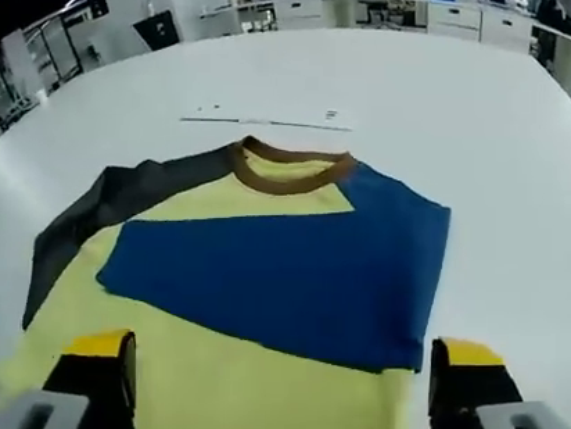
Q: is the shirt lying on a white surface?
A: Yes, it's on a white table.
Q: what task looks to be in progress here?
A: Folding a shirt
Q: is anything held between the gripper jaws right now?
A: No, nothing is visibly held between the jaws.
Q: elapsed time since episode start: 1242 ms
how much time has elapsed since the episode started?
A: 1242 ms
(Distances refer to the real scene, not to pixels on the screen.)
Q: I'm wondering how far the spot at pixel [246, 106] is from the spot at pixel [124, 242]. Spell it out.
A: thirty centimetres
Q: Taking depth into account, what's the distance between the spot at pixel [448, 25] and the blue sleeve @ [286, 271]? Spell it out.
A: two hundred nine centimetres
